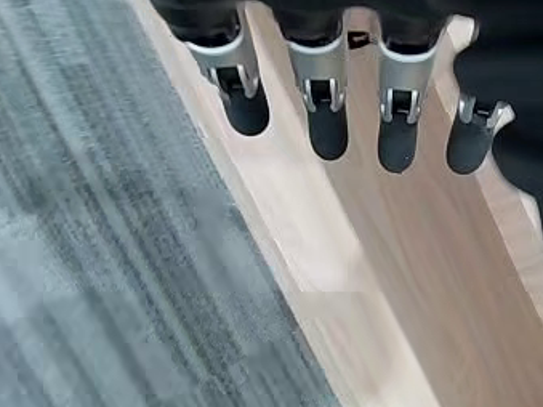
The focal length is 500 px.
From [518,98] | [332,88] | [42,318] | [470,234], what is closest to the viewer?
[518,98]

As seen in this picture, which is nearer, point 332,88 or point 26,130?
point 332,88

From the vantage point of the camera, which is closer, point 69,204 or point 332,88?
point 332,88

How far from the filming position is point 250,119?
176 mm

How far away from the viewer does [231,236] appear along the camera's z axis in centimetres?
64.6

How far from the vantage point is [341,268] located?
602mm

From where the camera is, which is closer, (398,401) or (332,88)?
(332,88)

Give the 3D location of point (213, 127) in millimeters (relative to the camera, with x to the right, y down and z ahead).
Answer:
(-62, -85, 626)

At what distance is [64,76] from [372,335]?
1.504 feet

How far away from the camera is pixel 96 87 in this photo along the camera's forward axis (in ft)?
2.137

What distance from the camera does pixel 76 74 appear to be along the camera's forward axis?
648mm

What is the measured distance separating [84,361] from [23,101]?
0.940 ft

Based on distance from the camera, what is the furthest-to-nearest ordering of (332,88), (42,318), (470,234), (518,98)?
(470,234), (42,318), (332,88), (518,98)

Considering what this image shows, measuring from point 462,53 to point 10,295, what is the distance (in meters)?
0.586

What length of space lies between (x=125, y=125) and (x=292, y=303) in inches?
11.16

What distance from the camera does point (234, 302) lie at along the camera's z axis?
623 mm

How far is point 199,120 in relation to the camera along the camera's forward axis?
2.135ft

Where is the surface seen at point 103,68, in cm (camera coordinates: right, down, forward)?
(-18.7, -15.0, 66.1)

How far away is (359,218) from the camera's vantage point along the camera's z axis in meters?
0.625

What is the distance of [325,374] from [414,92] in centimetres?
52.0

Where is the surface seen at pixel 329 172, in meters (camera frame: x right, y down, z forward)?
(0.073, -0.039, 0.632)

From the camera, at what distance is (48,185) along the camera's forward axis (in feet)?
1.979

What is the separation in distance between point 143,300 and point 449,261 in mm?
388
